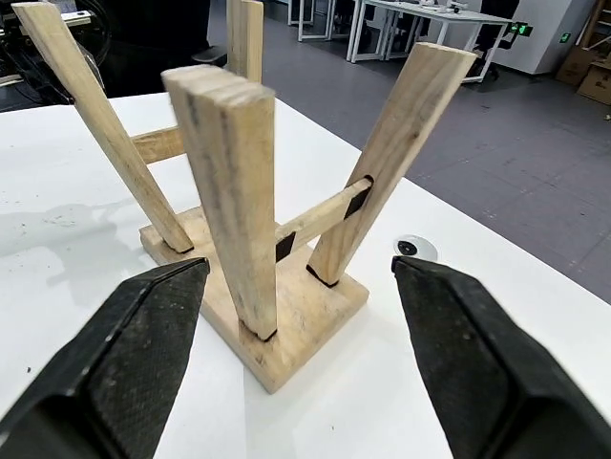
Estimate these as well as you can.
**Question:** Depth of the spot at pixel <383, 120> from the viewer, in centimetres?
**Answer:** 17.1 cm

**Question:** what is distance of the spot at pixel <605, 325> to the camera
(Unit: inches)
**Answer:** 13.0 in

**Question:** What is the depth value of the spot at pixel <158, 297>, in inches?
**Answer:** 2.8 in

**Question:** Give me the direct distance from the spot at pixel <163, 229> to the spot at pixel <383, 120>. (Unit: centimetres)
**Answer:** 22.5 cm

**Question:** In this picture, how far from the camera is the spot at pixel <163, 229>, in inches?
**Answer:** 11.3 in

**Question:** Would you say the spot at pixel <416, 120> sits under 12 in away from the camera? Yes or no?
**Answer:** Yes

